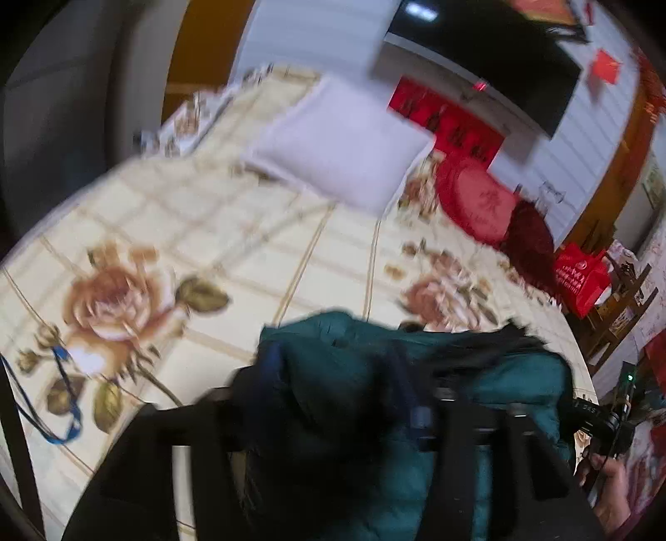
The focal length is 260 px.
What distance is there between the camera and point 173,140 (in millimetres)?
550

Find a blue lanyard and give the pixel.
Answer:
(76, 417)

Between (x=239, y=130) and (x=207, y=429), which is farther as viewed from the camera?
(x=239, y=130)

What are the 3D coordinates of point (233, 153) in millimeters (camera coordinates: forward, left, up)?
(584, 263, 335)

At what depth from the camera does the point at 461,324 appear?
0.41m

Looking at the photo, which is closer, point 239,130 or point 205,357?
point 205,357

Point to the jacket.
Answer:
[524, 380]

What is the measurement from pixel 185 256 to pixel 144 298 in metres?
0.09

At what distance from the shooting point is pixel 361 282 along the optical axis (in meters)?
0.40

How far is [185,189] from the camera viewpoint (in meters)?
0.41

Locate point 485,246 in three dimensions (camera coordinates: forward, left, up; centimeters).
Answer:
(85.7, -59.0, 12.6)

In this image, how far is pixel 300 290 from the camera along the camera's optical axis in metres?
0.35

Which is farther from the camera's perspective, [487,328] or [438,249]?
[438,249]

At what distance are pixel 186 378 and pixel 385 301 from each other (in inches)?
11.62

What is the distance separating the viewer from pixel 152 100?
76.8 centimetres

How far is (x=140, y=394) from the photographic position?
0.573 feet

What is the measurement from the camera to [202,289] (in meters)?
0.28

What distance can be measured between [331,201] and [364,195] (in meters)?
0.09

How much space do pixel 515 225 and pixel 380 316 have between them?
91.8 centimetres
